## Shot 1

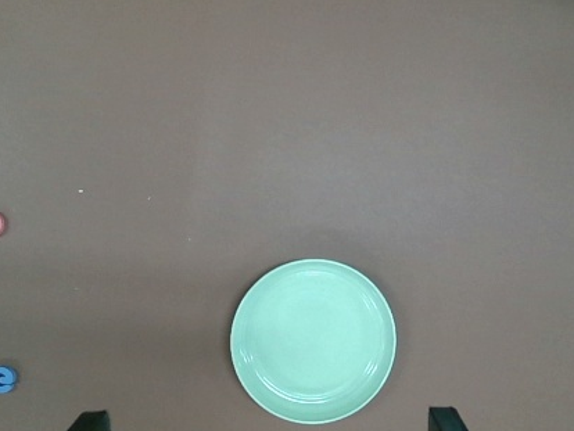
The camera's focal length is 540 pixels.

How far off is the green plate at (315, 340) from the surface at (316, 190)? Roughly 18.5 cm
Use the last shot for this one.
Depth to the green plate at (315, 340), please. Roughly 66.0 cm
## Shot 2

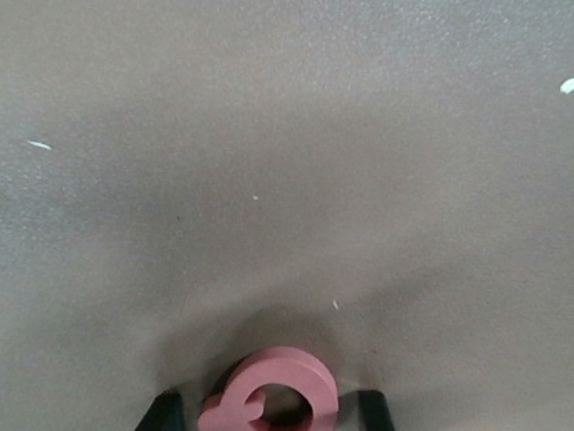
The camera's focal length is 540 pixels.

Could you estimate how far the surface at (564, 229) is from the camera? Roughly 13.9 cm
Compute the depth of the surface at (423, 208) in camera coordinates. Roughly 13.8 cm
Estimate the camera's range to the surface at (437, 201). Roughly 13.8 cm
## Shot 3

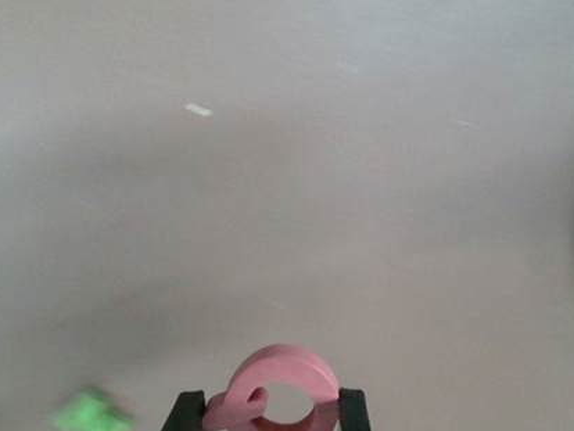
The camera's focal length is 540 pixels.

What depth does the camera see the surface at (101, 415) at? Roughly 32.9 cm
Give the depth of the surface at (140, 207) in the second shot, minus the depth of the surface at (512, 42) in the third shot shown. -14.4 cm
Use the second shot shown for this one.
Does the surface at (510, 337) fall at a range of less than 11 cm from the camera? No
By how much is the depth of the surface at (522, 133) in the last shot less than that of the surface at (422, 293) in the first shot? 37.0 cm
